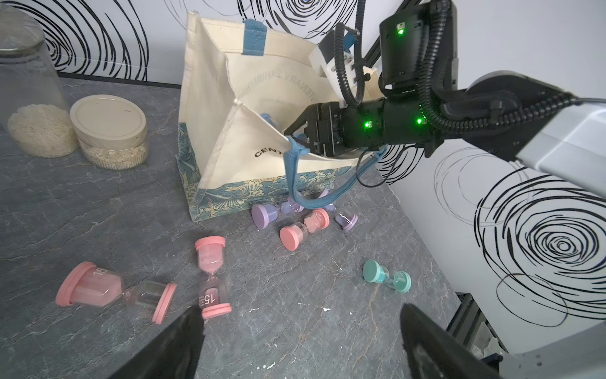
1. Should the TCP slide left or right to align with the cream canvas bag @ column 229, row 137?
left
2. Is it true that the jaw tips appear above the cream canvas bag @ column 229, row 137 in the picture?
no
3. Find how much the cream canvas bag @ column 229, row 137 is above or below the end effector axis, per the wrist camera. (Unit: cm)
up 3.2
